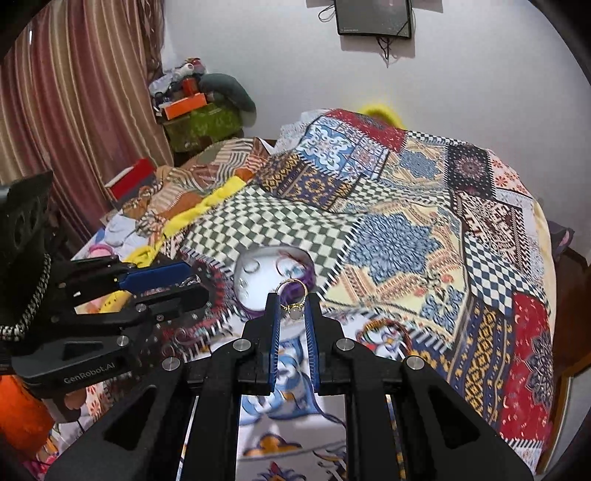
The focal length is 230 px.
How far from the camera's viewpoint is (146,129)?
1.336 metres

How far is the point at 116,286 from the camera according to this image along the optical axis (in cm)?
13.6

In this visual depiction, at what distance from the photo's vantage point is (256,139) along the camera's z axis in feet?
3.061

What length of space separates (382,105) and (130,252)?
4.579 ft

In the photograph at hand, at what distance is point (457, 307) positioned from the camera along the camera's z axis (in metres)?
0.190

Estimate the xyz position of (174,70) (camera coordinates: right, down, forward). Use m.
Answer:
(-0.856, -1.308, 1.186)

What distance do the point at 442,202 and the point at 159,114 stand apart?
5.747ft

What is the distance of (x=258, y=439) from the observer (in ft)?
0.417

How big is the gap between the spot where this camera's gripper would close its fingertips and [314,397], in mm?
92

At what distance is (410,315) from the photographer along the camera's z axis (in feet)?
0.630

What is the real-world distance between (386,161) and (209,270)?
0.484 metres

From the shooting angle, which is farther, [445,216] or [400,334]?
[445,216]

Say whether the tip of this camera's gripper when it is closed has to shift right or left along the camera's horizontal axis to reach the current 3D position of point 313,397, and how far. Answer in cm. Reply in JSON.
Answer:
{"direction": "right", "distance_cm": 2.0}

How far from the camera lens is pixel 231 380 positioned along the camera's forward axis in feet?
0.200

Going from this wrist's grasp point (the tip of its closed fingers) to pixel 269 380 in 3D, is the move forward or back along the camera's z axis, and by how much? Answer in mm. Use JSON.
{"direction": "back", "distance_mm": 64}

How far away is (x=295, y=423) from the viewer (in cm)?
13.8

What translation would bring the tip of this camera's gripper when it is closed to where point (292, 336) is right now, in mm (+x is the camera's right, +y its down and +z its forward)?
(3, 54, 84)

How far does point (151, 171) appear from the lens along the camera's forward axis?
102.9cm

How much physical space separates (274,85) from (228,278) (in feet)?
4.797

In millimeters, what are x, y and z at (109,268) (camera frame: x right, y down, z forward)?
(-136, 18, 135)

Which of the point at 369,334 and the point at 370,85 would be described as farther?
the point at 370,85

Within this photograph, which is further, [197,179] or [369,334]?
[197,179]

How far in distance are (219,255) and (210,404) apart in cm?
28.7

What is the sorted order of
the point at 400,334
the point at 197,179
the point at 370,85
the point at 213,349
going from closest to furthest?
the point at 400,334, the point at 213,349, the point at 197,179, the point at 370,85

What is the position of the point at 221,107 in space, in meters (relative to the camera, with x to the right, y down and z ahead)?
(-0.466, -0.960, 1.350)

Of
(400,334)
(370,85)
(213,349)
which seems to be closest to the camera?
(400,334)

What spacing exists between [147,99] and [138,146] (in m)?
0.379
